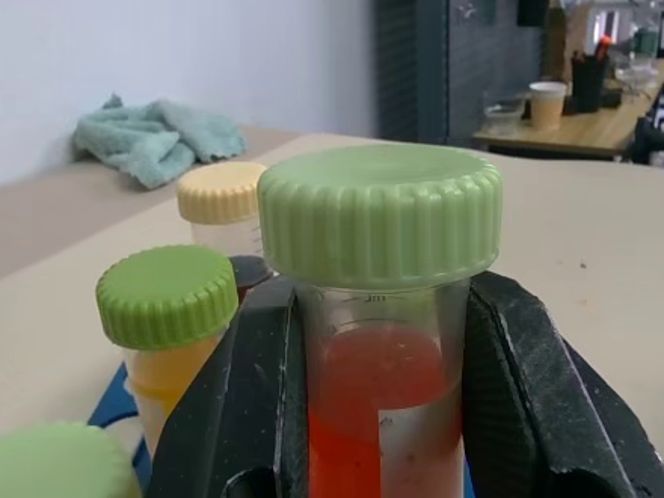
In terms of depth, which comes first from the camera: the point at (568,411) or the point at (292,147)? Tell me briefly.
The point at (568,411), I think.
In terms of depth, which comes first from the camera: the point at (370,461) or the point at (545,95)? Tell me briefly.
The point at (370,461), I think.
In terms of depth, which comes first from the camera: the point at (175,251) or the point at (121,486)? Tell me briefly.
The point at (121,486), I think.
How much distance separates the camera from the point at (98,97), in centimetres? Tell me briefly.
I'd say 67.9 centimeters.
